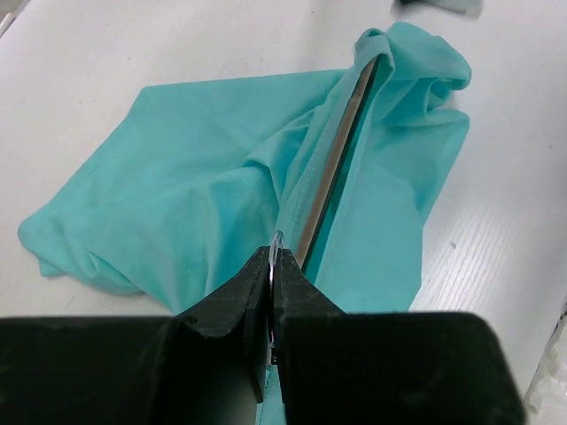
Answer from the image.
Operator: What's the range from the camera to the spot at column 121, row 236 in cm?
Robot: 33.3cm
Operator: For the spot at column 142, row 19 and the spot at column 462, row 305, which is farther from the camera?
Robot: the spot at column 142, row 19
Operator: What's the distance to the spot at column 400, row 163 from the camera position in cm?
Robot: 35.0cm
